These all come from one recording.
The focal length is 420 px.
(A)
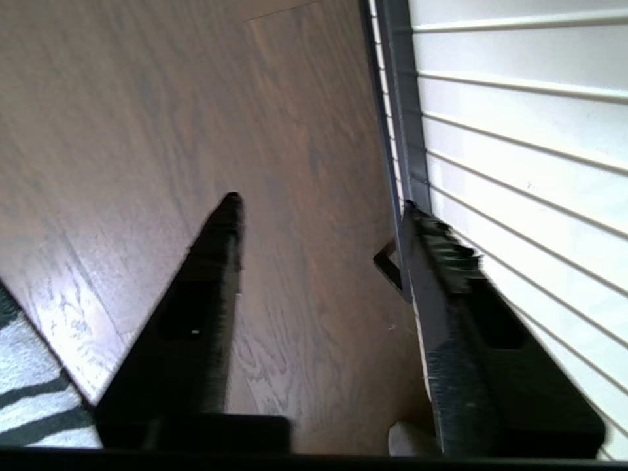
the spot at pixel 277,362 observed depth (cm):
60.8
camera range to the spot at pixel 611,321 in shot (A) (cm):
20.6
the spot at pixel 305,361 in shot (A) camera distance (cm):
62.4
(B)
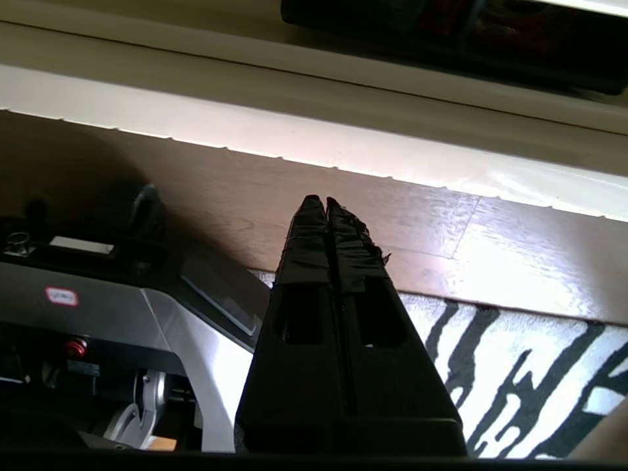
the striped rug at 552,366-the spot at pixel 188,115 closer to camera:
spot at pixel 188,115
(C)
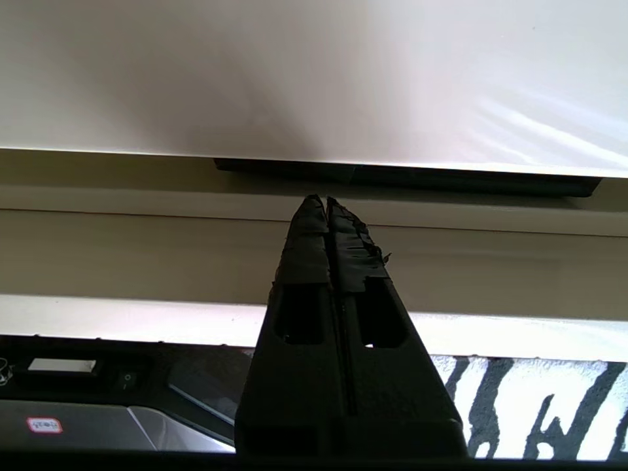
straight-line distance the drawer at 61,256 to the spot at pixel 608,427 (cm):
94.4
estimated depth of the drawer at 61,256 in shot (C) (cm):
14.2
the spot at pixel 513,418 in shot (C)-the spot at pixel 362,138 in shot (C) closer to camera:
spot at pixel 362,138 in shot (C)
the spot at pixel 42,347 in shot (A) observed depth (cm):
48.5
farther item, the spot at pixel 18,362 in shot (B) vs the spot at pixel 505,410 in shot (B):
spot at pixel 505,410 in shot (B)
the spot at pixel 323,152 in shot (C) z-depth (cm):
13.2
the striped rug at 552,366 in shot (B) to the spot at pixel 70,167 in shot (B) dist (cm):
89.1
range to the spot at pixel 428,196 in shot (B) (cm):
62.6
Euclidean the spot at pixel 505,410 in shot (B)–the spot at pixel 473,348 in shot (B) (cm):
19.9
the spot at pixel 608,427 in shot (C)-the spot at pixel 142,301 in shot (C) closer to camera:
spot at pixel 142,301 in shot (C)
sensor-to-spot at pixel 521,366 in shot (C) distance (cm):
70.7
